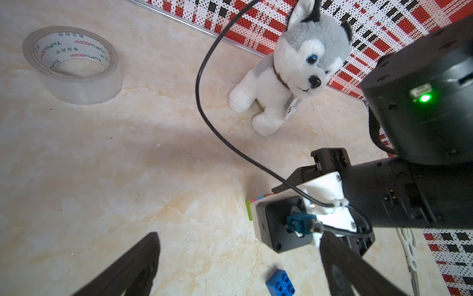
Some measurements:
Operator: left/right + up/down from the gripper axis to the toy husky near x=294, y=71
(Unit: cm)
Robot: It's 8.8 cm right and 6.8 cm up.
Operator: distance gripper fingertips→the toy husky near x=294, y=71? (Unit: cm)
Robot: Distance is 25.0 cm.
